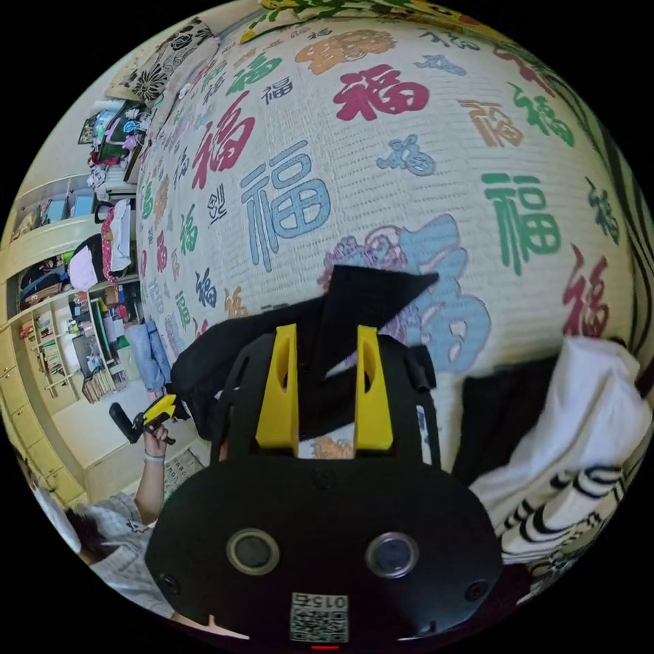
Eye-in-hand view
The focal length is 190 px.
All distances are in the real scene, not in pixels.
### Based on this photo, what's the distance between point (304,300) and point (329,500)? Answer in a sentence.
The actual distance between point (304,300) and point (329,500) is close to 22.7 centimetres.

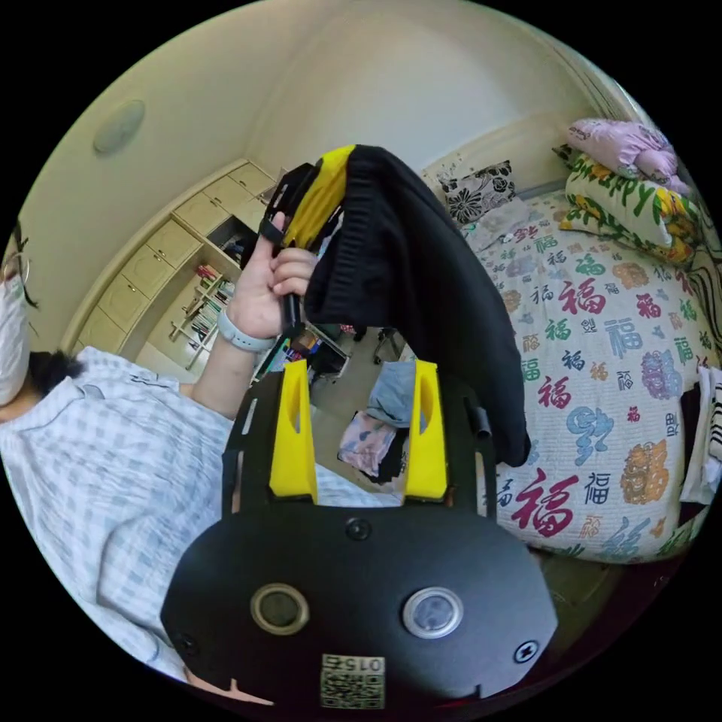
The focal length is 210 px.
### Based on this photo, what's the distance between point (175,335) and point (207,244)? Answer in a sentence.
The actual distance between point (175,335) and point (207,244) is close to 103.6 centimetres.

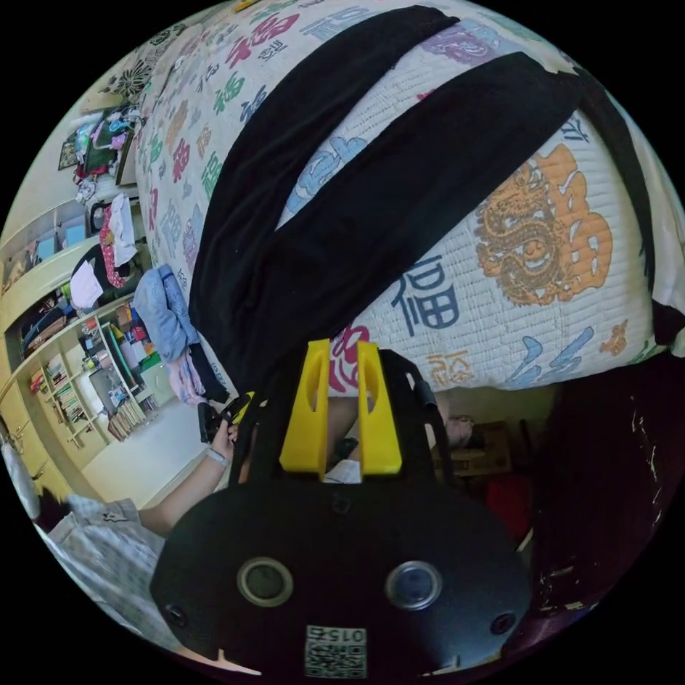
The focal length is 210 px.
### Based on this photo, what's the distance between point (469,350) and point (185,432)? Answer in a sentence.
The actual distance between point (469,350) and point (185,432) is close to 299.3 centimetres.

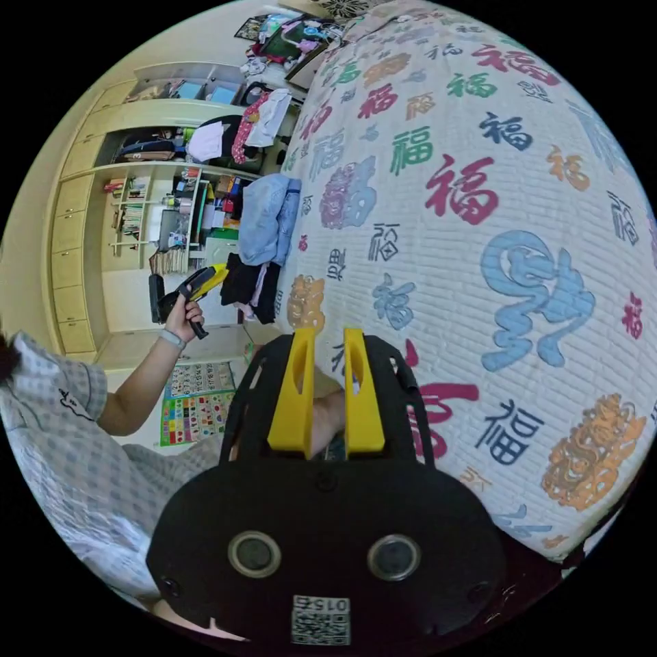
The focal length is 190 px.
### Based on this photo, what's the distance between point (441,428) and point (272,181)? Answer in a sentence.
The actual distance between point (441,428) and point (272,181) is close to 70.7 centimetres.

